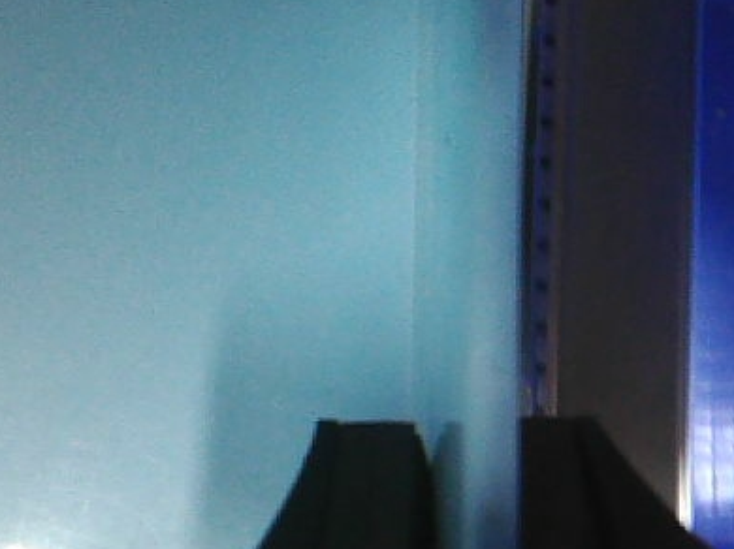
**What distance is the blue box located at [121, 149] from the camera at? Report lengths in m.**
0.177 m

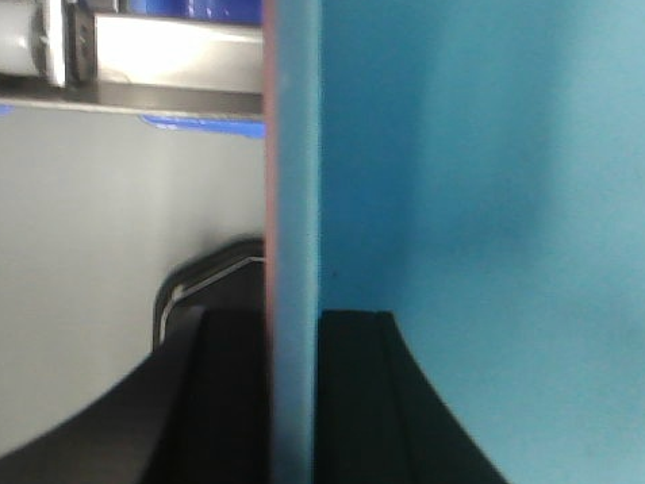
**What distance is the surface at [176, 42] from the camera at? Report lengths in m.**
0.281 m

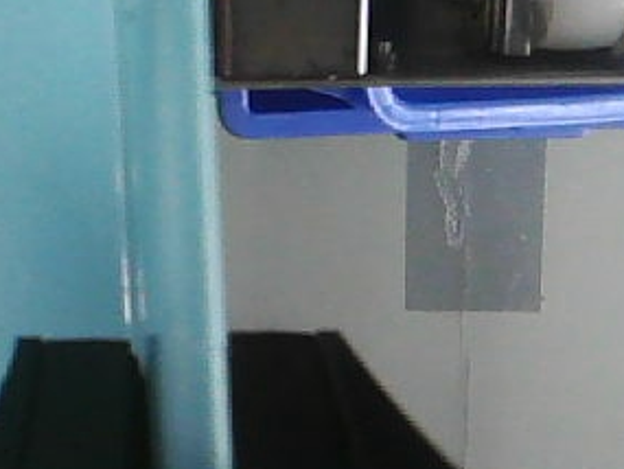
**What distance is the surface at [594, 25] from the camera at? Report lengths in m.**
0.282 m

